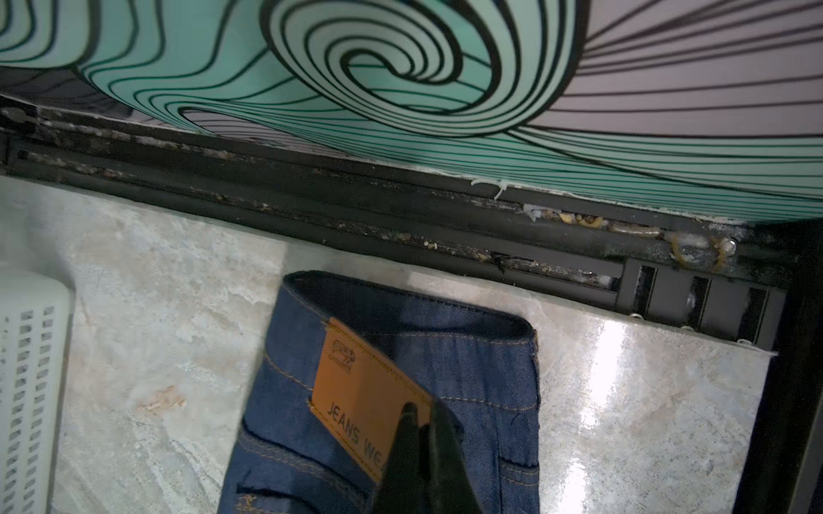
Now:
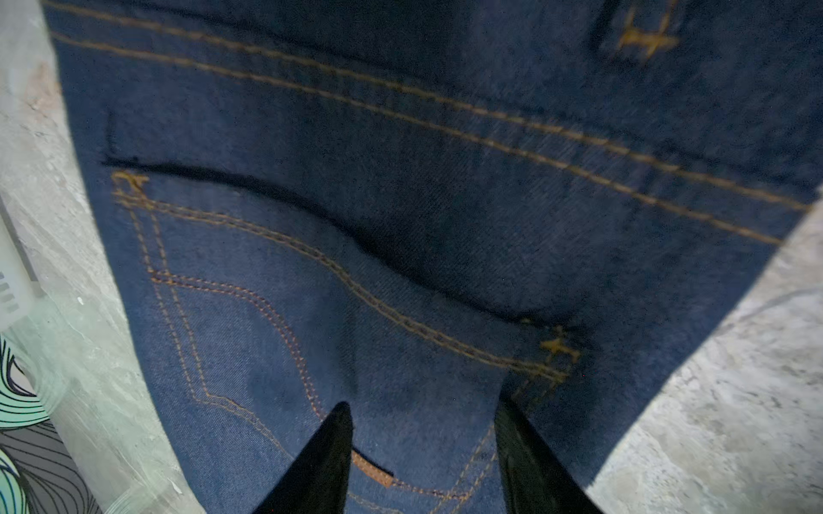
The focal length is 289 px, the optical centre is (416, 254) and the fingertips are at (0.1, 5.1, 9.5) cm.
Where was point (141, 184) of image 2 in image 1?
[252, 501]
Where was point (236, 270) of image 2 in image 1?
out of view
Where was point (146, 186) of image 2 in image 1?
[254, 501]
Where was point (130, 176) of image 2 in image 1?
[247, 497]
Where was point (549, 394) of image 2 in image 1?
out of view
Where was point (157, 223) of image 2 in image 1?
out of view
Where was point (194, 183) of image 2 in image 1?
[277, 500]
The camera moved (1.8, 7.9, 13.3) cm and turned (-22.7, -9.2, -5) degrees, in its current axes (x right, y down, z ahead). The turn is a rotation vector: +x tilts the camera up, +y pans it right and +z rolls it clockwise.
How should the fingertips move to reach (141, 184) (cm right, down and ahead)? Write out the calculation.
In image 1: (252, 501)
Lens distortion: small
With the camera's turn undone = (252, 501) rotated by (22.7, 9.2, 5) degrees = (322, 329)
Shift in x = 322 − 141 = 181 px
Pixels from centre = 322 − 416 = -94 px
Depth = (focal length × move right − pixels from centre × move ahead) / shift = (289 × 1.8 − (-94) × 13.3) / 181 = (520.2 − (-1250.2)) / 181 = 1770.4 / 181 = 9.8 cm
Right of the camera ≈ -9.4 cm
Down from the camera ≈ -2.2 cm
Offset = (right, down, depth) − fingertips = (-9.4, -2.2, 9.8) − (0.1, 5.1, 9.5) = (-9.5, -7.3, 0.3) cm
Between the fingers? no
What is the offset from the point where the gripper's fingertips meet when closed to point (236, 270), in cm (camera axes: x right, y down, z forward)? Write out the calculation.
In image 1: out of view, so can't triangulate
Estimated depth ≈ 11.1 cm
Right of the camera = (x − centre x) × depth / focal length = (236 − 416) × 11.1 / 289 = -6.9 cm
Down from the camera = (y − centre y) × depth / focal length = (270 − 254) × 11.1 / 289 = 0.6 cm
Offset = (right, down, depth) − fingertips = (-6.9, 0.6, 11.1) − (0.1, 5.1, 9.5) = (-7.0, -4.5, 1.6) cm
Between the fingers? no
